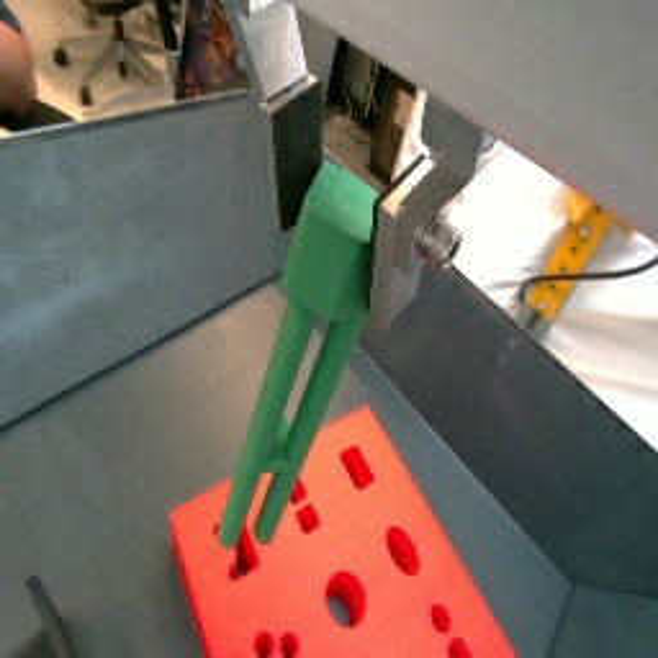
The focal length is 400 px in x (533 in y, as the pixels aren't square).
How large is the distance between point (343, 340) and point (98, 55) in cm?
283.3

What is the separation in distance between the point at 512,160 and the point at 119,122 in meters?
0.49

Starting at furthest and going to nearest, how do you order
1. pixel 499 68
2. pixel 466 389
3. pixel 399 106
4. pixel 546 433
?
pixel 399 106 > pixel 466 389 > pixel 546 433 > pixel 499 68

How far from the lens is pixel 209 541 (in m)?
0.35

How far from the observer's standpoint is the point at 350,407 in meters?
0.53

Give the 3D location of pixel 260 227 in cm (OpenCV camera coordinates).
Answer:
(-9.3, -11.7, 61.6)

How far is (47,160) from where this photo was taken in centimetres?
44.4

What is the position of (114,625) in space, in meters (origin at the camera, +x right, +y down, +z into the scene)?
(-0.179, 0.192, 0.343)

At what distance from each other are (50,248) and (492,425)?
0.54m

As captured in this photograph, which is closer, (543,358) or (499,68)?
(499,68)

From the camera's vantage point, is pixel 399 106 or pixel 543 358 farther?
pixel 399 106

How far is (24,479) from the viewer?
1.279 ft

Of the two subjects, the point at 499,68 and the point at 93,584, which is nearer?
the point at 499,68

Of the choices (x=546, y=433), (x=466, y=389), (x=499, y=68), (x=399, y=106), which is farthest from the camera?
(x=399, y=106)

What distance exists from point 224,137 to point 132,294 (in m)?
0.22

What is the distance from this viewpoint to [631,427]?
1.309 feet

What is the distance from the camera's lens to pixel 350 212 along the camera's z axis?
0.13 metres

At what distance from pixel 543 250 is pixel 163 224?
482 mm

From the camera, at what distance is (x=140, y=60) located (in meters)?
2.40

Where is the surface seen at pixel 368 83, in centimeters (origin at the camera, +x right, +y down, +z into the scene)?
(31.3, -122.0, 264.3)

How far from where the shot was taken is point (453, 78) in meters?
0.07

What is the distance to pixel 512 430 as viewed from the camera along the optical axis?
18.55 inches

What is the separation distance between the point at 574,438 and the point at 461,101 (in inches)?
17.86
